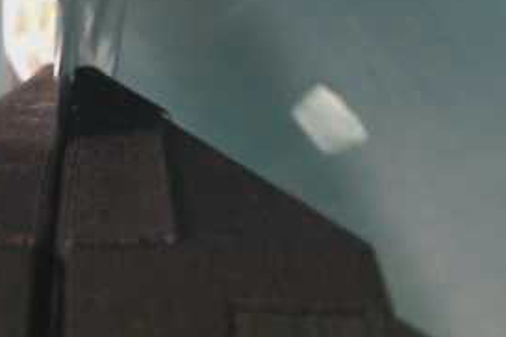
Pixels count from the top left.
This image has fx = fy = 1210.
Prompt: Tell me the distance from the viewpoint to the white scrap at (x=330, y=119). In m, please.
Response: 0.291

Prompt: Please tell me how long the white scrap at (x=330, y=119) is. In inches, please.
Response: 0.7

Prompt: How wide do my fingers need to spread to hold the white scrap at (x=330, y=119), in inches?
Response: 0.5

